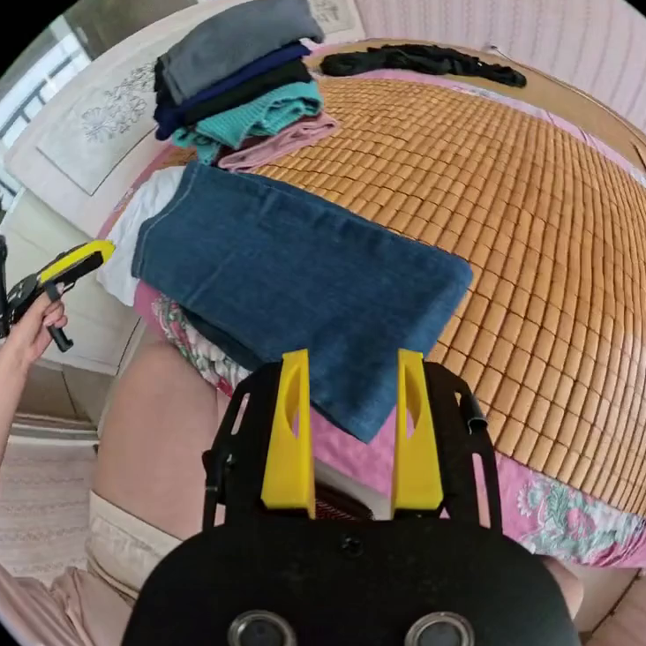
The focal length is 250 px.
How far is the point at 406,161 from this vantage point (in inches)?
14.71

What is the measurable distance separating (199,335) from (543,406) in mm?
459

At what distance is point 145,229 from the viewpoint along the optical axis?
0.451 metres

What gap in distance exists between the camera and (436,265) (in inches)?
10.52

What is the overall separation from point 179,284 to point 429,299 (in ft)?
1.192

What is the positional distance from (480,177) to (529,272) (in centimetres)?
19.4

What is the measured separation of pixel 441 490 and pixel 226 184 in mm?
512

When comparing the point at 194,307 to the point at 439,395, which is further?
the point at 194,307

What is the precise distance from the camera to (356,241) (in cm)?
30.8

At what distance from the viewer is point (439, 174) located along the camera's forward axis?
34.8 centimetres

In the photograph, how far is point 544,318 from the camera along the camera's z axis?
22.6 centimetres

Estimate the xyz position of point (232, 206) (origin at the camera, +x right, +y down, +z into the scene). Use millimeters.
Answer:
(-156, -198, 389)

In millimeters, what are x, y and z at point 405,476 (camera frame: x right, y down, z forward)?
(22, 42, 58)

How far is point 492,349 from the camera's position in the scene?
235 mm

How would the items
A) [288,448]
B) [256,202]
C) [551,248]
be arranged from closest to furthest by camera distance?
1. [288,448]
2. [551,248]
3. [256,202]

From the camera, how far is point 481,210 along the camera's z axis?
0.304 meters

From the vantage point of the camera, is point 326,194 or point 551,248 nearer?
point 551,248

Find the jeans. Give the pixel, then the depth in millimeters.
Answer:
(290, 272), 318 millimeters

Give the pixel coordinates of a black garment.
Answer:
(423, 62)
